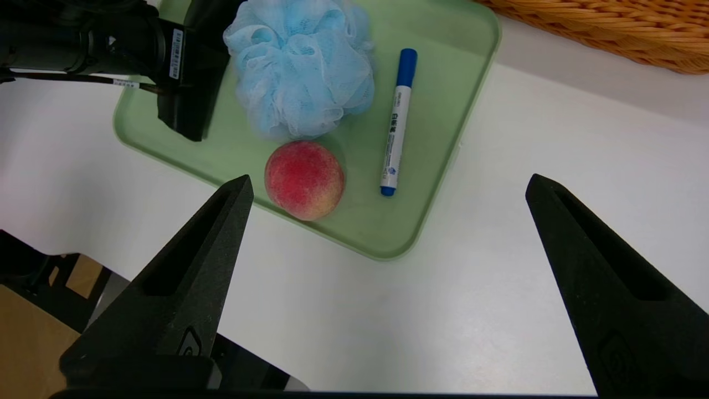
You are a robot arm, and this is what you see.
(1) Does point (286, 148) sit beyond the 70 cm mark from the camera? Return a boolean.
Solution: False
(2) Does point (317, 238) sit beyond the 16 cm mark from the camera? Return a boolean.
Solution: True
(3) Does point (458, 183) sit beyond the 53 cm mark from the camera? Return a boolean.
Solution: False
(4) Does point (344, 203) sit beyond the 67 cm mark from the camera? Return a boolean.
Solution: False
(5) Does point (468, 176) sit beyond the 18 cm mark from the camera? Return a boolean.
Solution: True
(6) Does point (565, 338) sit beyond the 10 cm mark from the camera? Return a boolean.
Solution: True
